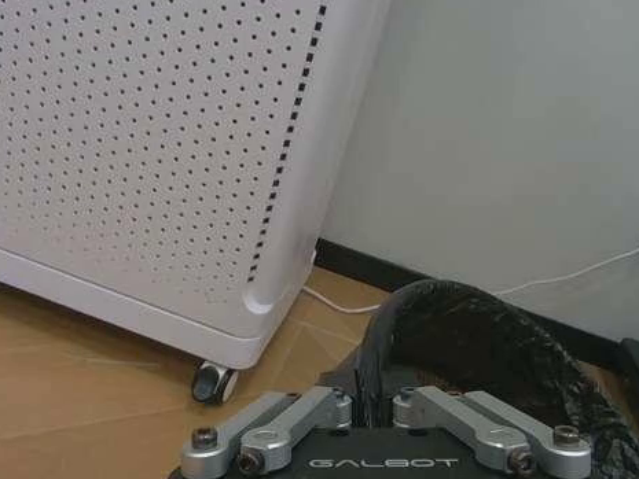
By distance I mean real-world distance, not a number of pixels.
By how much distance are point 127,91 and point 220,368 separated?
0.307 m

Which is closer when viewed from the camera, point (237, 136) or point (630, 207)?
point (237, 136)

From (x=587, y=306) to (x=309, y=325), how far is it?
1.751ft

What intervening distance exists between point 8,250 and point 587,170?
87.5cm

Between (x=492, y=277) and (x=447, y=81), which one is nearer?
(x=447, y=81)

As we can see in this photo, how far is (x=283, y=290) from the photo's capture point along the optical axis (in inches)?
25.32

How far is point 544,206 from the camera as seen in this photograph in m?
0.950

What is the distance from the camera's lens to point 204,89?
0.517m

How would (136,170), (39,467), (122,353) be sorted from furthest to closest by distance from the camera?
(122,353)
(136,170)
(39,467)

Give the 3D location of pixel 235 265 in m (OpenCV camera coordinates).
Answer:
(-0.087, 0.028, 0.567)

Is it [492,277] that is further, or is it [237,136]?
[492,277]

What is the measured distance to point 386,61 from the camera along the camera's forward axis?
3.056 feet

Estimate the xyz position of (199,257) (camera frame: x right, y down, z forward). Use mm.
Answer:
(-125, 19, 572)

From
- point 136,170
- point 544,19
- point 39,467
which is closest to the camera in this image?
point 39,467

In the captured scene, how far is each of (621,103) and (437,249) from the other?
1.288 ft

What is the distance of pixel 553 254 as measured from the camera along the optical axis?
0.972 meters

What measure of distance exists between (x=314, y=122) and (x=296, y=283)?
0.937ft

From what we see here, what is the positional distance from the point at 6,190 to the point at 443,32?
0.689 meters

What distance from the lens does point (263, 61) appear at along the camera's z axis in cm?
49.7

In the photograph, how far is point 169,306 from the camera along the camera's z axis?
0.598 meters

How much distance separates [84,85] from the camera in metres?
0.539

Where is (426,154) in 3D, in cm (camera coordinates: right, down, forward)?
(19.3, -15.2, 96.9)

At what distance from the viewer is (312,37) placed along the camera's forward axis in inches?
19.12
